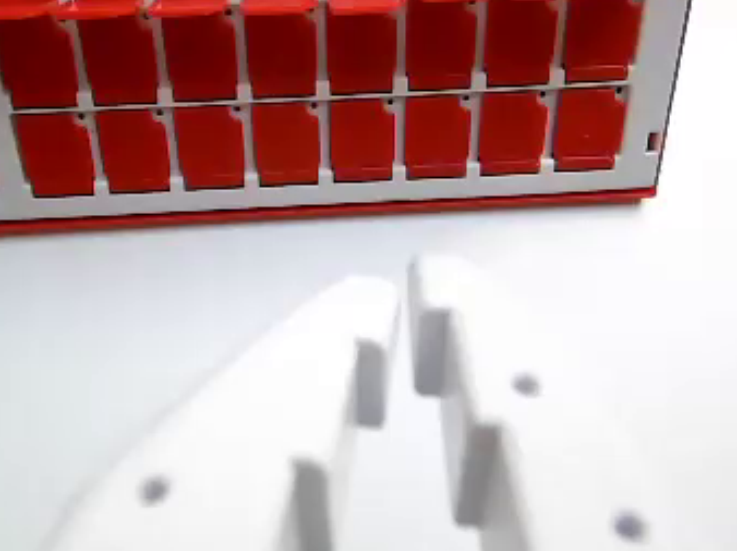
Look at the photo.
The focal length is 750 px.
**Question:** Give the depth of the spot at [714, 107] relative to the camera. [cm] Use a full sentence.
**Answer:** The scene depth at the spot at [714, 107] is 36.0 centimetres.

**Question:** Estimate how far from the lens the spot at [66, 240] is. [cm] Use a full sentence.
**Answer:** The spot at [66, 240] lies at roughly 31.8 centimetres from the camera.

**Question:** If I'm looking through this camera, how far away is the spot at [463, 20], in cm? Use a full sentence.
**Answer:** The camera's distance to the spot at [463, 20] comes out to 28.5 centimetres.

